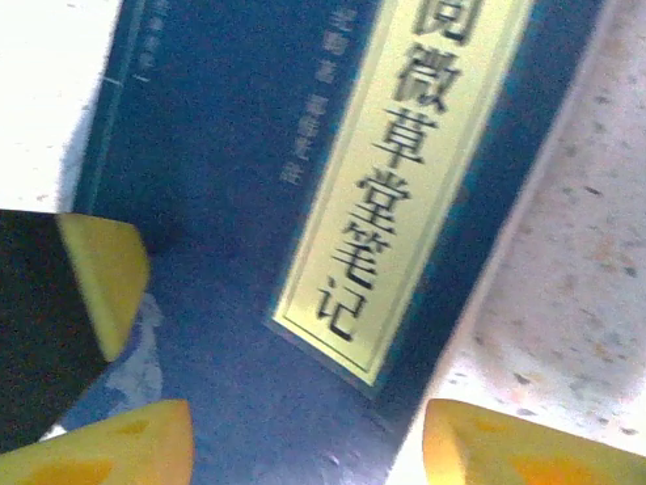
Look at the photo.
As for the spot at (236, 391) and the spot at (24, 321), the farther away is the spot at (236, 391).
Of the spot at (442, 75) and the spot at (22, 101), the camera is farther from the spot at (22, 101).
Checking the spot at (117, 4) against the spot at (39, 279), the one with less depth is the spot at (39, 279).
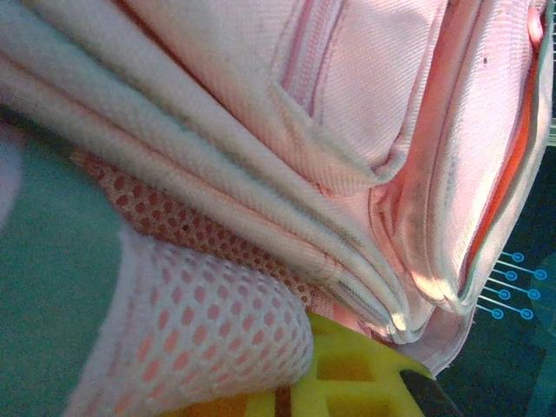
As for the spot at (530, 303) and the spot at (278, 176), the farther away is the spot at (530, 303).
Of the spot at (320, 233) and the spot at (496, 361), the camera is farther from the spot at (496, 361).
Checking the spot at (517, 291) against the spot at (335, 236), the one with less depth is the spot at (335, 236).
